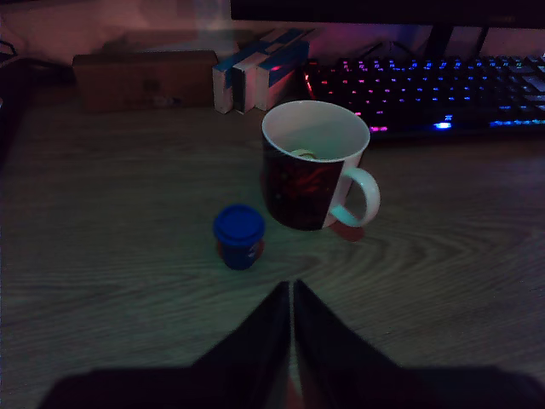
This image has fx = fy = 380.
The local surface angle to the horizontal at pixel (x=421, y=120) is 32 degrees.
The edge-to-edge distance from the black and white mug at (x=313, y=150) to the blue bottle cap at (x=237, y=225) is 3.1 cm.
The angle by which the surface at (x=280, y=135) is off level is 80 degrees.
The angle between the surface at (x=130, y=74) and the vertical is 1 degree.
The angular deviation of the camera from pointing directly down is 45 degrees.
